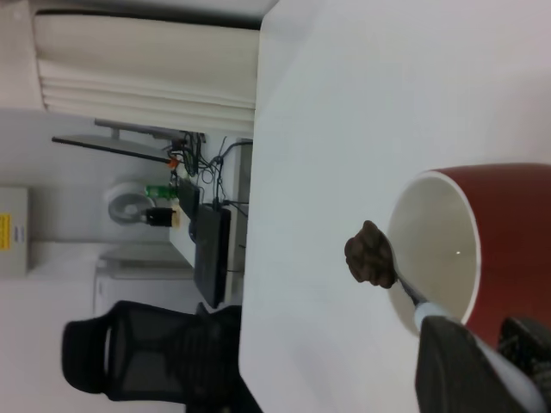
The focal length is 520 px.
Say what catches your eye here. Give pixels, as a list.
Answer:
- beans (371,255)

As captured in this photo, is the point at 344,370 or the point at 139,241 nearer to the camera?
the point at 344,370

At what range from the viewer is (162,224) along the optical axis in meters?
2.419

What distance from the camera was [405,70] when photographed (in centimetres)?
42.0

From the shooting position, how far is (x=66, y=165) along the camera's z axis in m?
2.682

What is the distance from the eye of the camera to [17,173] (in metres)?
2.624

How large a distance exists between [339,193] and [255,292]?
13.09 inches

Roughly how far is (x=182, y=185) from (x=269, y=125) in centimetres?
128.7

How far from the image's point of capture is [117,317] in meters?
2.286

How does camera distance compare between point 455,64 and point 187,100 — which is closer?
point 455,64

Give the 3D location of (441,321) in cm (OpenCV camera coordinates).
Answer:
(3.8, 2.5, 11.9)

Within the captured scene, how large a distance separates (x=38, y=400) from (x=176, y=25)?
2788mm

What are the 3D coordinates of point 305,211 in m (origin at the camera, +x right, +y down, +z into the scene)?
(0.041, 0.000, 0.622)

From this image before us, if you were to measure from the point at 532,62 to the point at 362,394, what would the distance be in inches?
12.22

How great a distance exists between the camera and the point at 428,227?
0.260 metres

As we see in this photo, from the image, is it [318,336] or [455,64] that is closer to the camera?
[455,64]

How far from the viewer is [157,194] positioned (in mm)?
2418

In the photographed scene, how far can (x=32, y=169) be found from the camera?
2.639 m
